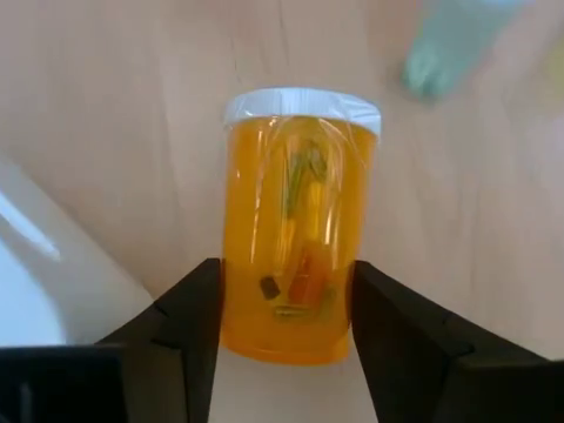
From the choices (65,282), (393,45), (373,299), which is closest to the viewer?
(373,299)

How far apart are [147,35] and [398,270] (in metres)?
0.15

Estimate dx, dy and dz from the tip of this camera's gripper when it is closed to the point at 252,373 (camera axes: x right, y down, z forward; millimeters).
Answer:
(-14, 41, 33)

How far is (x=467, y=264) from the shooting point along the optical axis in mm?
149

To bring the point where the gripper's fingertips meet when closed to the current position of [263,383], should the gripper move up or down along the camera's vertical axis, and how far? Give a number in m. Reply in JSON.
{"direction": "down", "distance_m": 0.044}

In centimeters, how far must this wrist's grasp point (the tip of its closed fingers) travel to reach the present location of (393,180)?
7.0

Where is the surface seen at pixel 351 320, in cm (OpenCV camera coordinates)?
(1.9, 3.0, 10.7)

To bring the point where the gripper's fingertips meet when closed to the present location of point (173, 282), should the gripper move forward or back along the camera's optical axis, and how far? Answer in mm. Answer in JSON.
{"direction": "forward", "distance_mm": 40}

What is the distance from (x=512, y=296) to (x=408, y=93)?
0.09 m

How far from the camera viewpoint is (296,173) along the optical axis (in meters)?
0.09

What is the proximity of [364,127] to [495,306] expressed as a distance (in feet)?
0.31

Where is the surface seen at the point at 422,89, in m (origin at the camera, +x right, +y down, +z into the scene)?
(0.058, -0.051, 0.163)

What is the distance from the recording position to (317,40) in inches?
6.69

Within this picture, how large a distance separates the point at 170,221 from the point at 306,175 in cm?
8.1

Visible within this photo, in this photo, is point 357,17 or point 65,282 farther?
point 357,17

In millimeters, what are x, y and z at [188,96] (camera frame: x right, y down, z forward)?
(-42, -51, 166)

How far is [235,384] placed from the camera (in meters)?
0.14

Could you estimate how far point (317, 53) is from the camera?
169 mm

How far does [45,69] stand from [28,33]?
0.02 metres

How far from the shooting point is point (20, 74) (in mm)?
172

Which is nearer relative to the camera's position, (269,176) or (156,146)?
(269,176)

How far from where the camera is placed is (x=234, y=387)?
14.1cm

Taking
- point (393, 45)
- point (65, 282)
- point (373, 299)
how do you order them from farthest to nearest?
point (393, 45) → point (65, 282) → point (373, 299)

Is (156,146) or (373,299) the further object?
(156,146)

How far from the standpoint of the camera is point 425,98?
0.534 ft

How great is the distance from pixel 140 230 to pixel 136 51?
0.09 metres

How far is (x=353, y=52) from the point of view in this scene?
0.552ft
